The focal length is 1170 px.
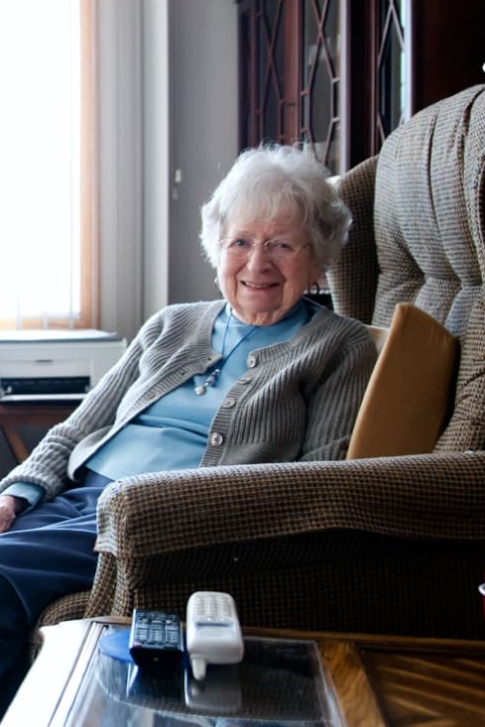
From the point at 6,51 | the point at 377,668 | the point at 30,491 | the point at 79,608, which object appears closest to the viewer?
the point at 377,668

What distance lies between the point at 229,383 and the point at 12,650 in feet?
1.92

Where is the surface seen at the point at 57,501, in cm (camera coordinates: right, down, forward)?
(-30, 23, 193)

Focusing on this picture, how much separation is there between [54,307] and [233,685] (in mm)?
2649

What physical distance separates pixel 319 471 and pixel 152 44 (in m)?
2.53

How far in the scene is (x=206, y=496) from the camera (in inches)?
52.1

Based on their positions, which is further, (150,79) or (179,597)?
(150,79)

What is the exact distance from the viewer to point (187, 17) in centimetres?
377

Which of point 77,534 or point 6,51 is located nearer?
point 77,534

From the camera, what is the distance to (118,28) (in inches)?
143

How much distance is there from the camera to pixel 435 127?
1.83 m

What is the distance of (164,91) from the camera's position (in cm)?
356

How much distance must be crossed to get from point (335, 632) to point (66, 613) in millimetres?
419

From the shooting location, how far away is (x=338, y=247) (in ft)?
6.74

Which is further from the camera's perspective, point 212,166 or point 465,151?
point 212,166

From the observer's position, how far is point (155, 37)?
11.8 ft

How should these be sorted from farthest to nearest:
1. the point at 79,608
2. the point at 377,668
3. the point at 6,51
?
1. the point at 6,51
2. the point at 79,608
3. the point at 377,668

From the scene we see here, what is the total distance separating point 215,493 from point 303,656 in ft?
0.70

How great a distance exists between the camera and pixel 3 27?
3.57 m

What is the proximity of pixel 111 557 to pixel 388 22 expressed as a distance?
5.20ft

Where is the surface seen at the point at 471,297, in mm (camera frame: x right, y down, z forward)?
(346, -101, 1782)

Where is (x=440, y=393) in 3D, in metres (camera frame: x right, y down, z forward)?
(0.29, 0.04, 1.71)

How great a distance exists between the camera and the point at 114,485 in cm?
138
